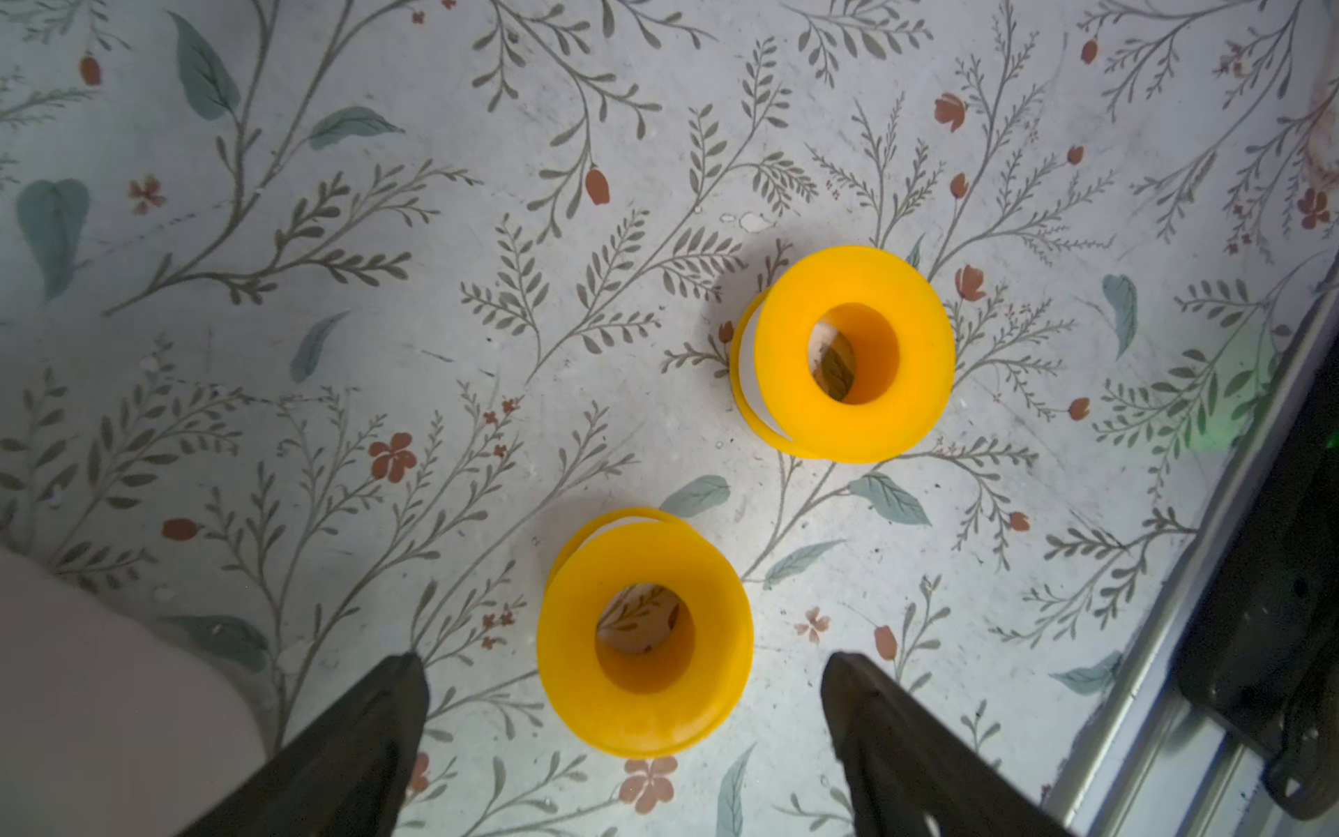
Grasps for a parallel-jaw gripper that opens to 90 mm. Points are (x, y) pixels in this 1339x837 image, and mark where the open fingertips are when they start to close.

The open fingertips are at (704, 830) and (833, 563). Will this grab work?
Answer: No

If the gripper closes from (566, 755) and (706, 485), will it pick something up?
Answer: Yes

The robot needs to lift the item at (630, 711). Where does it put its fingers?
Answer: [[507, 669], [768, 572]]

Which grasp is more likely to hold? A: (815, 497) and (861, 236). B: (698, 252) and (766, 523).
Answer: A

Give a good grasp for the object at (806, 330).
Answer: [[797, 229], [858, 497]]

